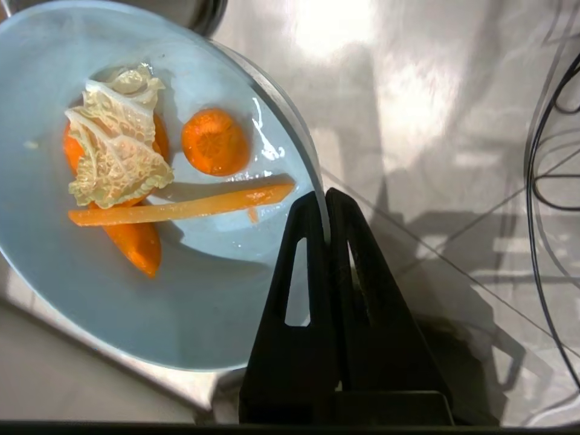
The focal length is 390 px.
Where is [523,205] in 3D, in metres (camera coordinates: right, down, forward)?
(0.334, -0.018, 0.552)

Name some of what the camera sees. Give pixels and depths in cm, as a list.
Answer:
- scraps [146,175]: 13.6 cm
- dish [103,205]: 13.9 cm

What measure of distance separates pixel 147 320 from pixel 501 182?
534mm

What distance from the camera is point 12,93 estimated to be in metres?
0.12

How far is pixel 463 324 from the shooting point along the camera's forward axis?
72.0 cm

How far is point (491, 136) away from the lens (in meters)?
0.51

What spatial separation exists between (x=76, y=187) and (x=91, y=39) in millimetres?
52

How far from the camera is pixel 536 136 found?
0.49m

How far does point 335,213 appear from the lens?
0.11 metres

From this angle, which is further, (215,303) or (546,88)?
(546,88)

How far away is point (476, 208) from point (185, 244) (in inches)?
20.55

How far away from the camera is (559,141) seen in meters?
0.49

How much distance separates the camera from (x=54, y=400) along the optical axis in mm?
1053

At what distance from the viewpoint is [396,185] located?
584mm

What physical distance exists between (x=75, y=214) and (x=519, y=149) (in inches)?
21.05

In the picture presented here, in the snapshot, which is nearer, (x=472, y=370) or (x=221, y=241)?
(x=221, y=241)

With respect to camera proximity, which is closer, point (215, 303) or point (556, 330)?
point (215, 303)

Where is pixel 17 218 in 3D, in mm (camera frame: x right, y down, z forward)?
(-92, 0, 132)
